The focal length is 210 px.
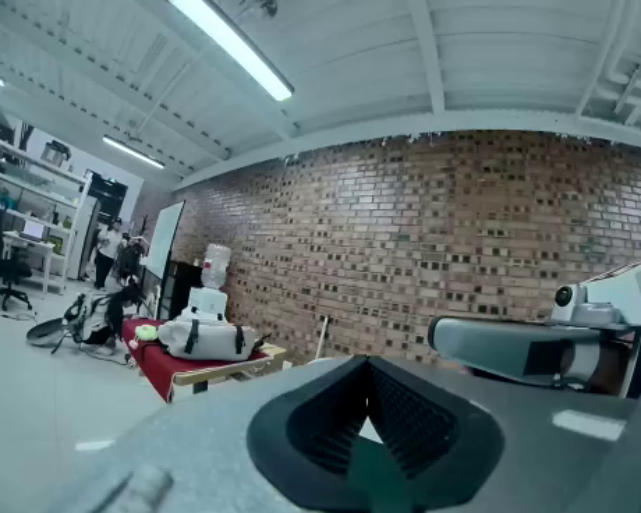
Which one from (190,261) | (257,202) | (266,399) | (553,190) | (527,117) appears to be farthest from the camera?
(190,261)

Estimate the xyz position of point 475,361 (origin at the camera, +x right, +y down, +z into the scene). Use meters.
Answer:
(0.083, 0.060, 0.089)

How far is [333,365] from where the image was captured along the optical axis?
99 mm

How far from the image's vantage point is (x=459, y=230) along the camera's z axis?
3.835 ft

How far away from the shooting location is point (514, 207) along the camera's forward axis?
98.0 cm

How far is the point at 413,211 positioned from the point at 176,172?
4.760 meters

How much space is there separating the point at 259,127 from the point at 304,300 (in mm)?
2335

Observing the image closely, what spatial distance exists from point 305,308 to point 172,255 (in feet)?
10.394

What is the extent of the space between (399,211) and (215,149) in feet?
10.183

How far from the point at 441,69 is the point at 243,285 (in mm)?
2683

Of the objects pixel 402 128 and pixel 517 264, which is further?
pixel 402 128

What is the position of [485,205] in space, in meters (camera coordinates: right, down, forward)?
(1.070, -0.342, 1.094)

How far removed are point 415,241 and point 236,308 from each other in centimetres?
188.1

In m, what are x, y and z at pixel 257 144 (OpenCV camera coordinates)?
(-0.954, -1.596, 2.837)

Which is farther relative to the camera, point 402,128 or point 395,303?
point 402,128

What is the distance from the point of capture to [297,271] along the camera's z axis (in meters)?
1.830

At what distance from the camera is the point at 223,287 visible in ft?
7.830

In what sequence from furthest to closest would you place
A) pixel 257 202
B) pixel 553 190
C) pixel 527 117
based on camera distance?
pixel 257 202 → pixel 527 117 → pixel 553 190

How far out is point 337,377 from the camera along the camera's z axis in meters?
0.088

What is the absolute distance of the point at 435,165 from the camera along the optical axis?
1.341 metres

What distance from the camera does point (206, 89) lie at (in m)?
1.985

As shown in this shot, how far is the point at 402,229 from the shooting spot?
4.559 ft

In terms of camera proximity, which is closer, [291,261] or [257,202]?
[291,261]
